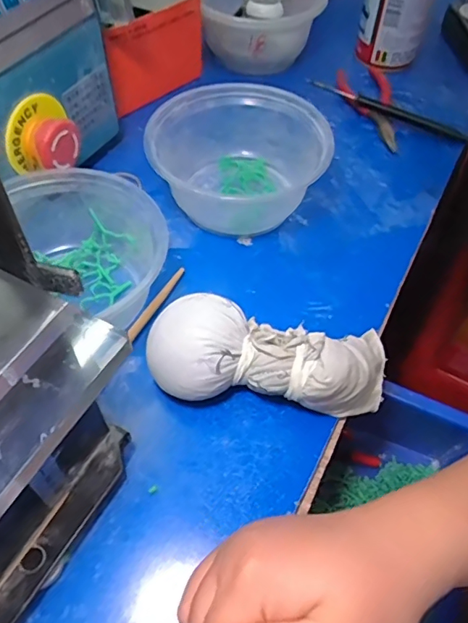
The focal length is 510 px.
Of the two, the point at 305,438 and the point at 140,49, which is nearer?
the point at 305,438

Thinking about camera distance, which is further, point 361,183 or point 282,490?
point 361,183

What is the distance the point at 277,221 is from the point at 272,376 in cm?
15.4

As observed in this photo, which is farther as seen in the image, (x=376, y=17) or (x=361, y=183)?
(x=376, y=17)

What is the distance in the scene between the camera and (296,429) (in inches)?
12.00

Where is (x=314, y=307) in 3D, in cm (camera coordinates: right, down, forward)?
(5.8, -0.3, 36.4)

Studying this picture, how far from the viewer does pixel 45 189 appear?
357 mm

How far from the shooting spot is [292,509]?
27.9 cm

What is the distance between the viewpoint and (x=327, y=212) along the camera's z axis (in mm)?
419

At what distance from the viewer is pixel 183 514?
0.276 m

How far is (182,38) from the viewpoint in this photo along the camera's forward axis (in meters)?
0.489

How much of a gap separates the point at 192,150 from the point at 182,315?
18.7cm

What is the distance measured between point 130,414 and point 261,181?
21.8cm

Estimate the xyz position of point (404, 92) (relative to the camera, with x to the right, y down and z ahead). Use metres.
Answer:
(0.174, -0.222, 0.528)

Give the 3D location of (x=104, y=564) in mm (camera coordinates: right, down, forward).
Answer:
(-68, 133, 258)

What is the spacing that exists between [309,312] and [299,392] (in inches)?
3.45

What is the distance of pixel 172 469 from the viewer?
0.954ft

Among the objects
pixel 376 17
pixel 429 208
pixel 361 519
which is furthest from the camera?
pixel 376 17

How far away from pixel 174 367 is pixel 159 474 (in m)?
0.063

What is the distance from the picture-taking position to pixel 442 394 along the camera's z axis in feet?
2.258

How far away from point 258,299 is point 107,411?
0.132 metres

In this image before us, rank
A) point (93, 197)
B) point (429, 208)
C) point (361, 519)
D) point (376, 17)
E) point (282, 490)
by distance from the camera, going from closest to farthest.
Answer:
point (361, 519)
point (282, 490)
point (93, 197)
point (429, 208)
point (376, 17)

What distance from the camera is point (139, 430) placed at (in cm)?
30.5
